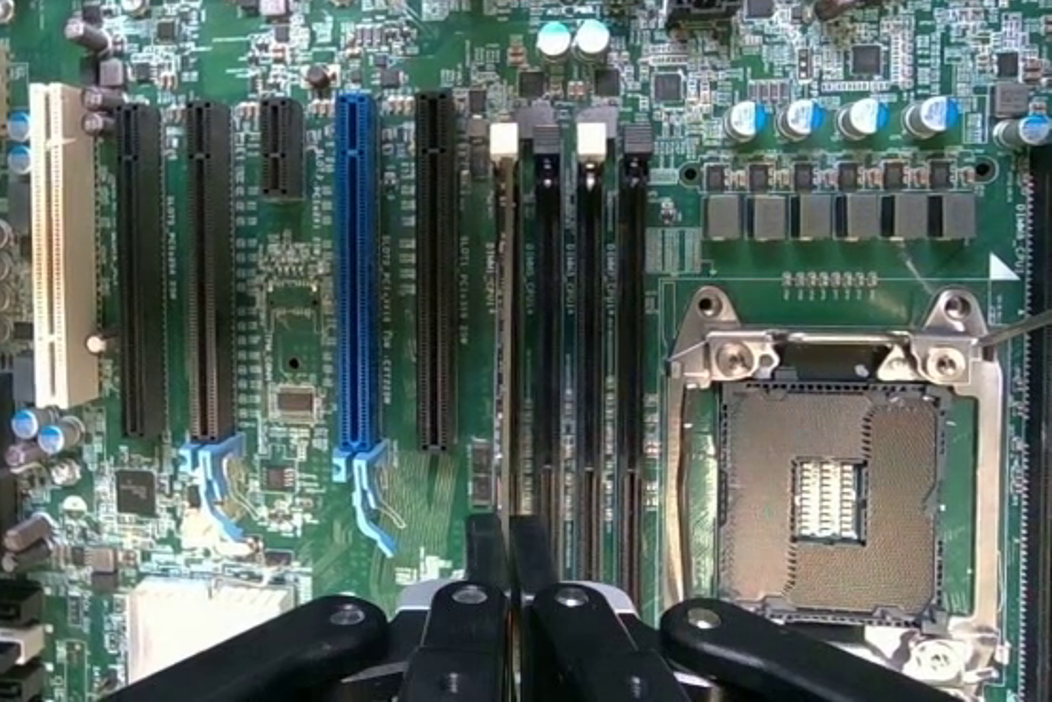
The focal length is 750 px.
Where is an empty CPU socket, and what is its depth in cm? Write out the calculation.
Pixel: (825, 496)
Edge pixels: (828, 617), (835, 382)
Size in pixels = √((835 - 828)² + (617 - 382)²) = 235 px
Physical size ≈ 5.8 cm
Depth = focal length · physical size / size in pixels = 750 · 5.8 / 235 = 18.5 cm
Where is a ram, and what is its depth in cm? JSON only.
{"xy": [506, 343], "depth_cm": 18.7}
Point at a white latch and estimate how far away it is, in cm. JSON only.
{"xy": [506, 140], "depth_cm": 17.7}
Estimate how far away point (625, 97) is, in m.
0.186
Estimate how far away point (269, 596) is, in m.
0.200
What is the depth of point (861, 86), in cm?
17.8
